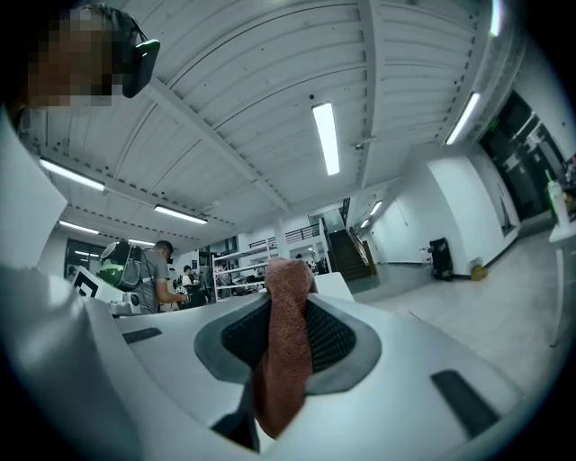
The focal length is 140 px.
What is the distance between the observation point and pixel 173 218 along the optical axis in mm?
2940

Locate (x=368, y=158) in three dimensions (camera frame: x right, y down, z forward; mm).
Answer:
(1460, -1243, 2138)

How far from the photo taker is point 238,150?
5.963 ft

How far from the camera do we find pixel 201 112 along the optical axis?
1131 millimetres

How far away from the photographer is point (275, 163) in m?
2.229

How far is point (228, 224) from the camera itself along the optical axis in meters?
4.030

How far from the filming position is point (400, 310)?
1708 mm

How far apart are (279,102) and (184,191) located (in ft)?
7.611

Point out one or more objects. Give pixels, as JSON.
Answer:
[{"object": "cloth", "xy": [286, 348]}]

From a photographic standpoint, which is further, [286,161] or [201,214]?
[201,214]

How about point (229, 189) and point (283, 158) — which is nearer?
point (283, 158)

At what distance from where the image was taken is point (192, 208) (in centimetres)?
284.2

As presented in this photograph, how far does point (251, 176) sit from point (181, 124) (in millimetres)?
1279

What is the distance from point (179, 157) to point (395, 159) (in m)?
4.119

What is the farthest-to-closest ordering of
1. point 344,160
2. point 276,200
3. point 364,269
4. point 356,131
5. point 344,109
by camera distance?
1. point 364,269
2. point 276,200
3. point 344,160
4. point 356,131
5. point 344,109

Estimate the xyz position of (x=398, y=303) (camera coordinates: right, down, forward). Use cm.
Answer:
(206.0, 145.5, 195.0)

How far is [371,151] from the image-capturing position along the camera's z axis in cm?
196.7

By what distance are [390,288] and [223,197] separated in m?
4.373
